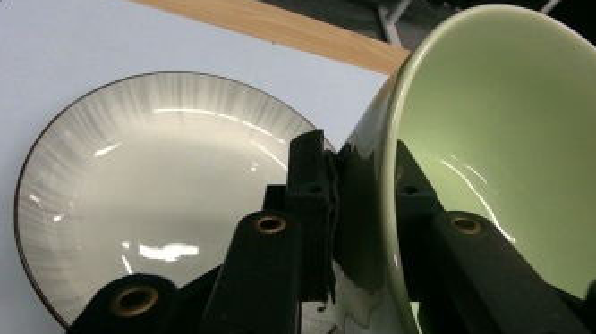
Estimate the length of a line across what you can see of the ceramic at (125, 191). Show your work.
Physical span: about 17.3 cm
Edge pixels: (17, 228), (313, 127)
Span in pixels = sqrt((313 - 17)^2 + (228 - 127)^2) = 313 px
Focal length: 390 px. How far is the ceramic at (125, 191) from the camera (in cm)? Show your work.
Depth = focal length * physical span / span in pixels = 390 * 17.3 / 313 = 21.6 cm
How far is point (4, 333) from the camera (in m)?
0.162
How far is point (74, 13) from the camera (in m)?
0.283
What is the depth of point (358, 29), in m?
1.715
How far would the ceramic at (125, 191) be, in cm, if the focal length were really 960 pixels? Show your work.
Depth = focal length * physical span / span in pixels = 960 * 17.3 / 313 = 53.1 cm
